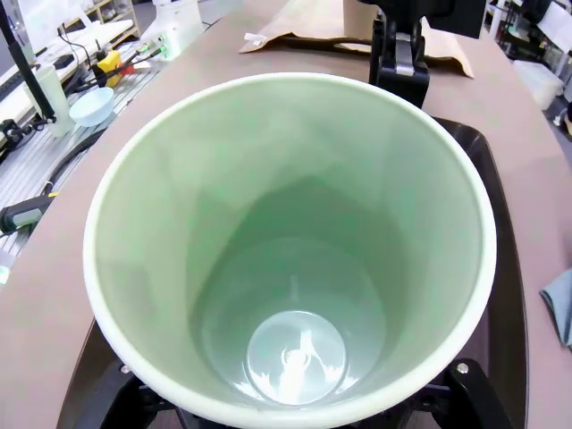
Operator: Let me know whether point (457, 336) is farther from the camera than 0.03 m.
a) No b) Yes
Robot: b
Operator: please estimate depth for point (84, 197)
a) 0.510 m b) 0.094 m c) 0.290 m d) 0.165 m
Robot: c
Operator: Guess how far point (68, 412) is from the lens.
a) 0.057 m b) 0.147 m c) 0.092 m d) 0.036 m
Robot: b
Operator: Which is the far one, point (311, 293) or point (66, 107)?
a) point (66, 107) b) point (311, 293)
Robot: a
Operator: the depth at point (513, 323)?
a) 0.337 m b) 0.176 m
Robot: b
